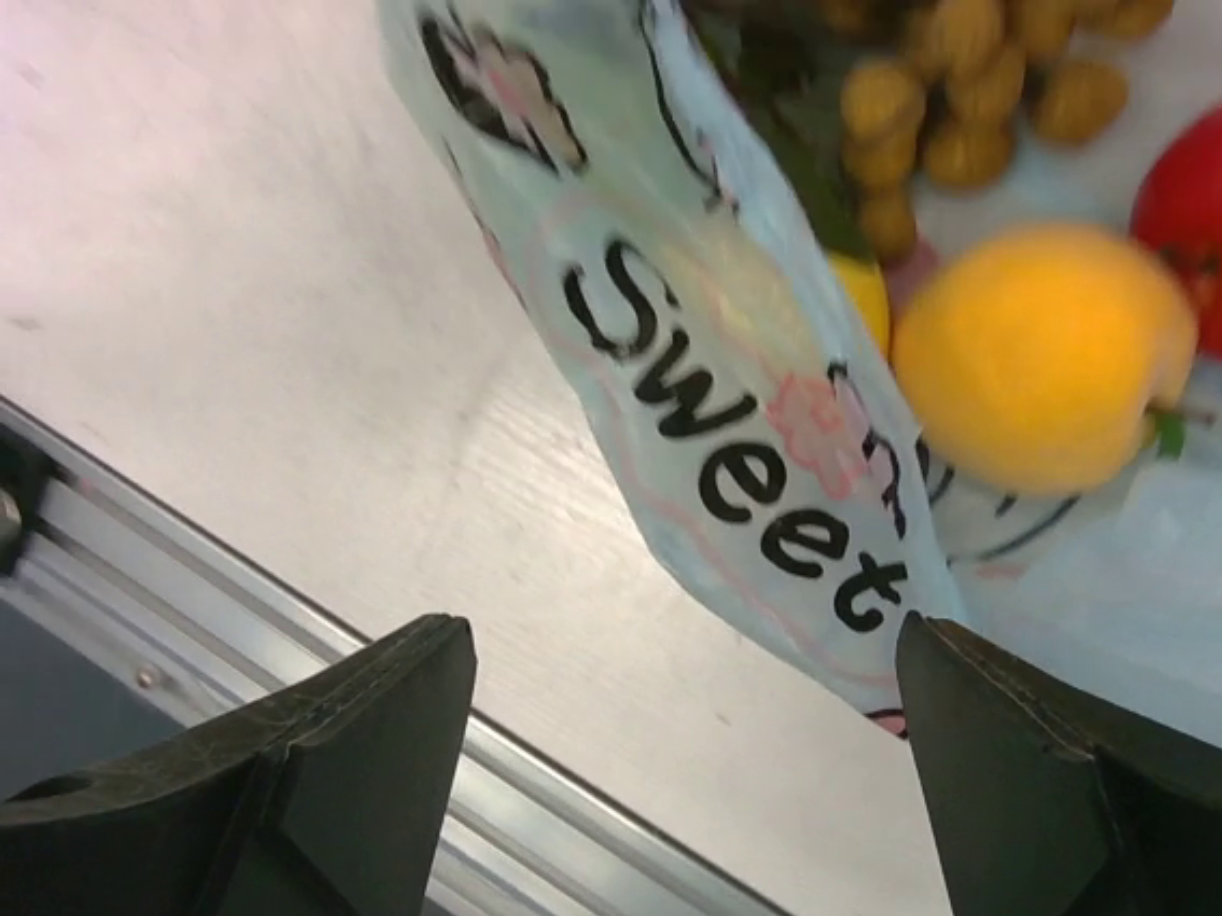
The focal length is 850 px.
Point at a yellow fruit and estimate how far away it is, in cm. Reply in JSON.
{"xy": [1037, 350], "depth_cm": 22.1}
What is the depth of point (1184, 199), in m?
0.231
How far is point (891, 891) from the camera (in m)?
0.331
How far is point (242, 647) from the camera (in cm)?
38.6
